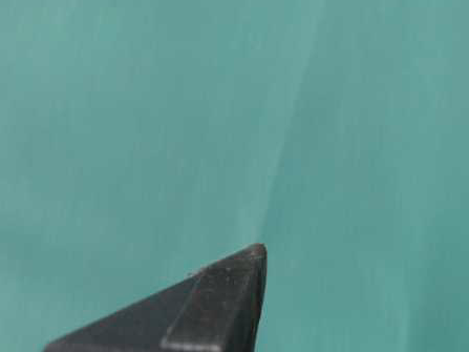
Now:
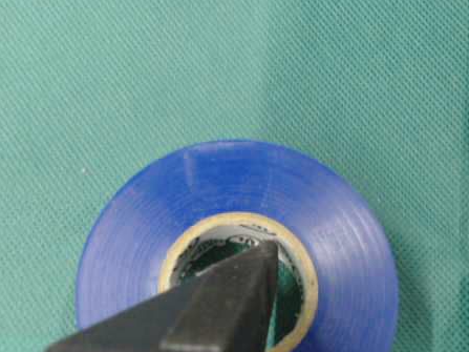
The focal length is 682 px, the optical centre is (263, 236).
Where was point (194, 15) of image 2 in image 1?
out of view
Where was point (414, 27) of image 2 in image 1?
out of view
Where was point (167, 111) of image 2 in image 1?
out of view
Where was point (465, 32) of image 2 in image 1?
out of view
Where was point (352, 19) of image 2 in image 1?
out of view
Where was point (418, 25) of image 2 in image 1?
out of view
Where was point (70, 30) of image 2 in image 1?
out of view
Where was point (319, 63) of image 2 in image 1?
out of view
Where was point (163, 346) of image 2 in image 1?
on the gripper
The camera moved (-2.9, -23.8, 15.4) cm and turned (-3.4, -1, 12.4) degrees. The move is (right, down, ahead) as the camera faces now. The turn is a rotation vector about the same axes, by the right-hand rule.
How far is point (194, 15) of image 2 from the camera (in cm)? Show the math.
Same point in image 1: out of view, so can't triangulate
Estimated depth ≈ 18.8 cm
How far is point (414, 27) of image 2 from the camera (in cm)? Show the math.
Same point in image 1: out of view, so can't triangulate
Estimated depth ≈ 19.1 cm
